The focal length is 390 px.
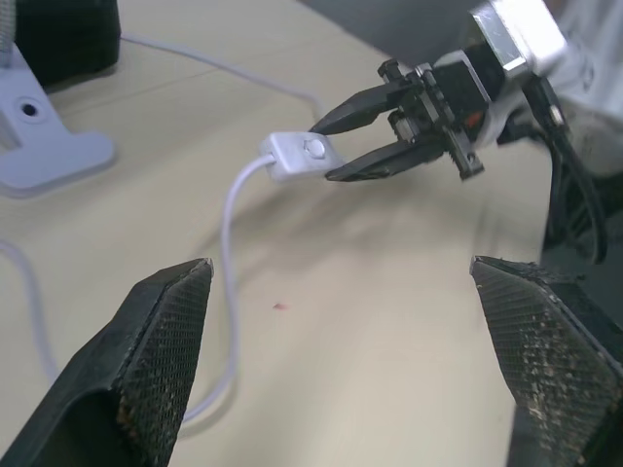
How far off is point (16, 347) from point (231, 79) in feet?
1.047

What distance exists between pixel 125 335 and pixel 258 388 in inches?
6.01

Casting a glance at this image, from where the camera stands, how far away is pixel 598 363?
6.0 cm

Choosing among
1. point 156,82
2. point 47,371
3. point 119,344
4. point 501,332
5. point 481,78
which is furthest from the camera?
point 156,82

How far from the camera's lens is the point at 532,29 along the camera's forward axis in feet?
0.663

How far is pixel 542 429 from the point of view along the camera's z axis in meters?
0.073

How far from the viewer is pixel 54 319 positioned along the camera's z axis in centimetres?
19.1

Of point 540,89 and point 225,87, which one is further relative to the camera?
point 225,87

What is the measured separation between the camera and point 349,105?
0.785 feet

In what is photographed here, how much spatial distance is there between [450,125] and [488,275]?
0.160 m

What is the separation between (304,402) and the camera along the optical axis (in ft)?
0.679

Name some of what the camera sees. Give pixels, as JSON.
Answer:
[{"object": "thin white cord", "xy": [230, 215]}]

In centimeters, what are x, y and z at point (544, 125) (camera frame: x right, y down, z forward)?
(14.1, -6.7, 23.0)

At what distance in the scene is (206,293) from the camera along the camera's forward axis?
3.98 inches

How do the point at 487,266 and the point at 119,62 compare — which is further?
the point at 119,62

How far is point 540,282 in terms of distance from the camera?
2.95 inches

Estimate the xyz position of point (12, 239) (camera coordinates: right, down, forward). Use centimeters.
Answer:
(-16.8, 0.3, 21.3)

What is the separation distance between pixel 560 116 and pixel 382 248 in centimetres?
14.8
